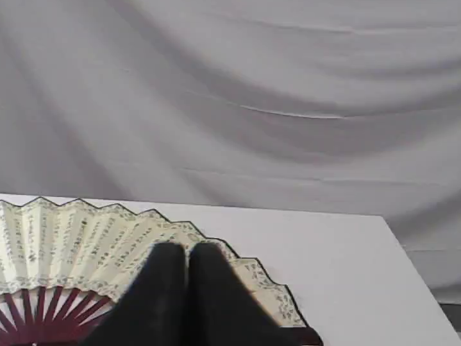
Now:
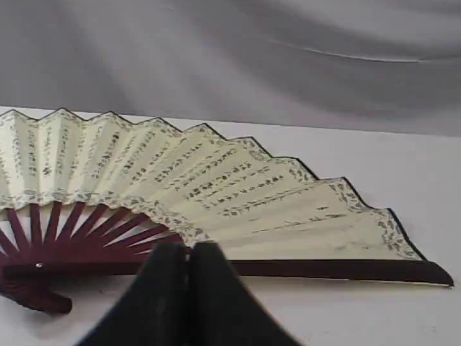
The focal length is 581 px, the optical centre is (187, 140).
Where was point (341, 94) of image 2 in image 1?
[277, 144]
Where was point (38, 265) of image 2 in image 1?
[33, 344]
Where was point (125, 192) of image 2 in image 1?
[93, 276]
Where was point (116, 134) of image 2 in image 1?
[84, 220]
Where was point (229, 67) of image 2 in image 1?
[180, 122]
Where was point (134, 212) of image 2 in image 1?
[100, 295]
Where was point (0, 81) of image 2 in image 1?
out of view
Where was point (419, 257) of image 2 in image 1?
[303, 324]
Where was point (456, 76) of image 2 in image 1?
[374, 130]
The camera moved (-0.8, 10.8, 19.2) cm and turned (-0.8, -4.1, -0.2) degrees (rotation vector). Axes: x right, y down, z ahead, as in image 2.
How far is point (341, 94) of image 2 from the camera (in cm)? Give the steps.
In image 1: (277, 144)
Lens distortion: small
Corrected for the turn = (277, 144) rotated by (0.8, 4.1, 0.2) degrees = (320, 136)
Parallax in y = 136 - 94 = 42 px
Pixels from centre = 136 - 140 = -4 px
Depth = (focal length × move down - pixels from centre × move ahead) / parallax = (581 × 10.8 - (-4) × 19.2) / 42 = (6274.8 - (-76.8)) / 42 = 6351.6 / 42 = 151.2 cm
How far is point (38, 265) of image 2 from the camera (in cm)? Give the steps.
In image 1: (33, 344)
Lens distortion: small
Corrected for the turn = (33, 344) rotated by (0.8, 4.1, 0.2) degrees = (77, 331)
Parallax in y = 331 - 265 = 66 px
Pixels from centre = 331 - 140 = 191 px
Depth = (focal length × move down - pixels from centre × move ahead) / parallax = (581 × 10.8 - 191 × 19.2) / 66 = (6274.8 - 3667.2) / 66 = 2607.6 / 66 = 39.5 cm
